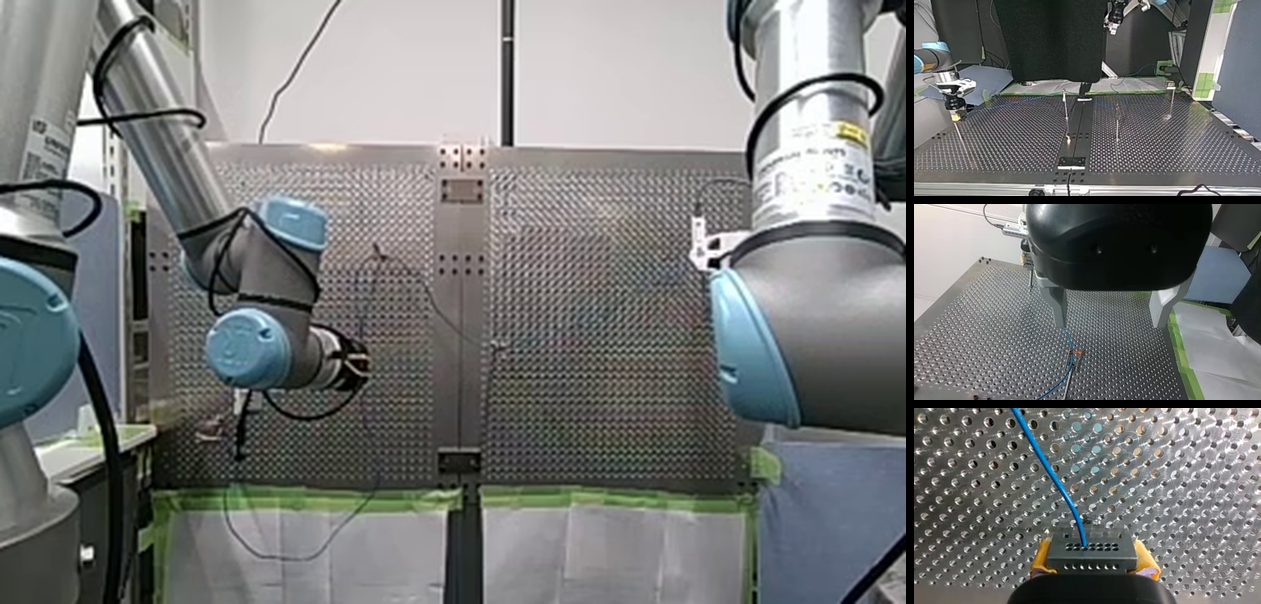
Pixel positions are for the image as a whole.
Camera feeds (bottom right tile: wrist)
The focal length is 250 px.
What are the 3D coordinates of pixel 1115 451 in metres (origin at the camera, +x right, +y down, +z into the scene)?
(0.026, -0.060, 0.239)

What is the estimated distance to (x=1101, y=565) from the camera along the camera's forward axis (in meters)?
0.113

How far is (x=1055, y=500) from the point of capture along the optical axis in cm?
26.1

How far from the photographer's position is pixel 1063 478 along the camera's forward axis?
25.3 centimetres

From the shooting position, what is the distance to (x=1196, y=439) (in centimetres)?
23.5

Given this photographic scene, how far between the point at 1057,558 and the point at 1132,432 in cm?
16.5

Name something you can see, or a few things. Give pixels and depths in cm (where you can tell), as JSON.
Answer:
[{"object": "small grey connector", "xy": [1092, 551], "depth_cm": 11.5}, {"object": "blue cable", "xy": [1049, 469]}]

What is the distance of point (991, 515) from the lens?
10.55 inches

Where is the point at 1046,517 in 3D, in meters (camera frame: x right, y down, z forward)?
(-0.046, 0.005, 0.269)

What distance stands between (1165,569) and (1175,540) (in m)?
0.040

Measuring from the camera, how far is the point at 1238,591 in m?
0.311

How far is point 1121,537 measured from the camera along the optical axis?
0.127 meters

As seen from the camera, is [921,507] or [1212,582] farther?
[1212,582]

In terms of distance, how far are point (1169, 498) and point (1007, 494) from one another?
17.1 cm

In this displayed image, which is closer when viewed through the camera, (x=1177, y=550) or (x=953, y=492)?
(x=953, y=492)

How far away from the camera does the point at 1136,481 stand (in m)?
0.252

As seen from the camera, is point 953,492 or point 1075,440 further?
point 953,492

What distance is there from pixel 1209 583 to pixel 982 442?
0.990 ft
